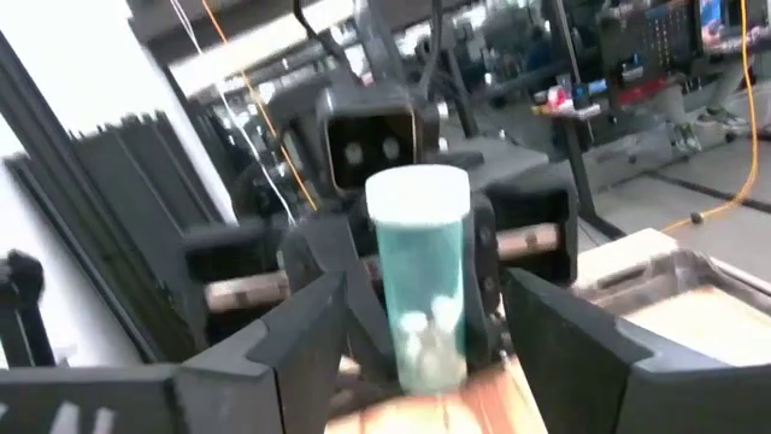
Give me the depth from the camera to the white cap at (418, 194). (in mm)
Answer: 96mm
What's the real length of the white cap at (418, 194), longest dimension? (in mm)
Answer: 27mm
